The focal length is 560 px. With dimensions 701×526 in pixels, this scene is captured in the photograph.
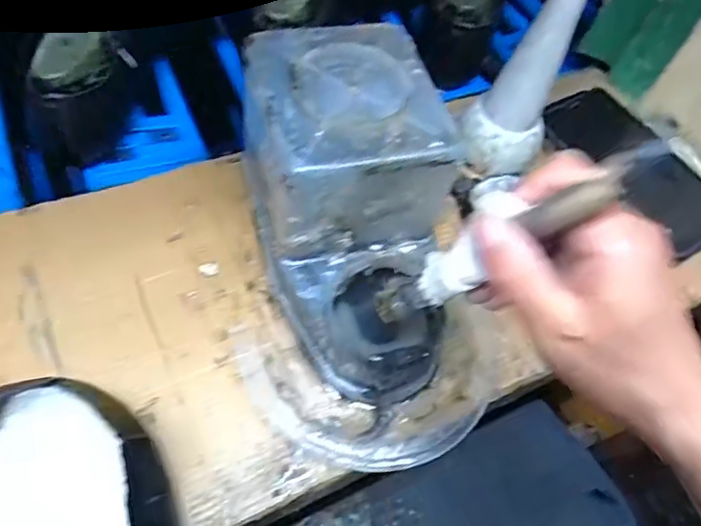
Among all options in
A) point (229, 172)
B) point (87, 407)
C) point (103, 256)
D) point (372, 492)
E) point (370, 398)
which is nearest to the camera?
point (87, 407)

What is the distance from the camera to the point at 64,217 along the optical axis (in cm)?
37.1

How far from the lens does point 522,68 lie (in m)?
0.383

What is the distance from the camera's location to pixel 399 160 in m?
0.286

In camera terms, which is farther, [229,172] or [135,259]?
[229,172]

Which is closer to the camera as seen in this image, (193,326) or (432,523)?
(193,326)

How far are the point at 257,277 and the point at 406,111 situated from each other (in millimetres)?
142

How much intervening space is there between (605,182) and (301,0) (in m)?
0.330

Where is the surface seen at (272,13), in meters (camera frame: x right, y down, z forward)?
(-0.060, -0.190, 0.430)

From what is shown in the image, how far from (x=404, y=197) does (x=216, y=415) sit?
0.530 feet

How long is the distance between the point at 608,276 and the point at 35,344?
30.2 cm

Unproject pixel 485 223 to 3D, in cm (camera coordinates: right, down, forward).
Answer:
(5.5, -1.6, 22.7)

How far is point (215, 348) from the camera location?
0.336 meters

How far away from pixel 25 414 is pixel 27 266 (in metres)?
0.126

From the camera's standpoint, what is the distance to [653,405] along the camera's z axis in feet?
0.710

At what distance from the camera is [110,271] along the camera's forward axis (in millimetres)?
354

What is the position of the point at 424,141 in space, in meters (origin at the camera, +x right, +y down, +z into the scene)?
(0.038, -0.063, 0.293)

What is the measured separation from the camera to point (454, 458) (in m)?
0.479

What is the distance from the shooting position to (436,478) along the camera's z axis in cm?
46.9

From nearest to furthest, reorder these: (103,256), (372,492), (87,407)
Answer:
(87,407)
(103,256)
(372,492)

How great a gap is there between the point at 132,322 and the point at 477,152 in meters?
0.274

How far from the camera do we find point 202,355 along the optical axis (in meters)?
0.333
